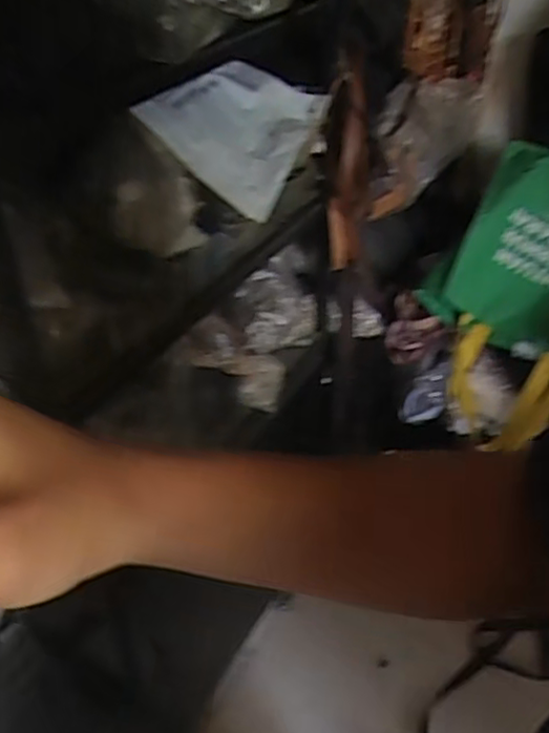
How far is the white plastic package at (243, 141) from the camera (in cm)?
81.0
